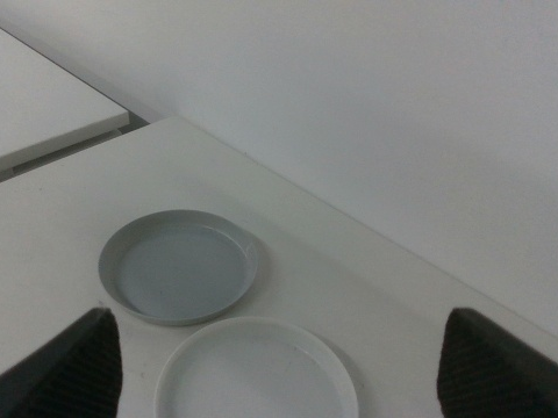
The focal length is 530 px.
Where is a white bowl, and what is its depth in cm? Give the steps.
Position in the image: (256, 372)
Edge pixels: (164, 367), (344, 367)
Apparent size = 344 - 164 = 180 px
Physical size ≈ 17.8 cm
Depth = focal length * physical size / apparent size = 530 * 17.8 / 180 = 52.4 cm
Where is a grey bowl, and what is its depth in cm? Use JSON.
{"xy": [181, 267], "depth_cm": 62.8}
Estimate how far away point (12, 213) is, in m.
0.681
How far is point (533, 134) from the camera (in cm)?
50.7
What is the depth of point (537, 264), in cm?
56.6
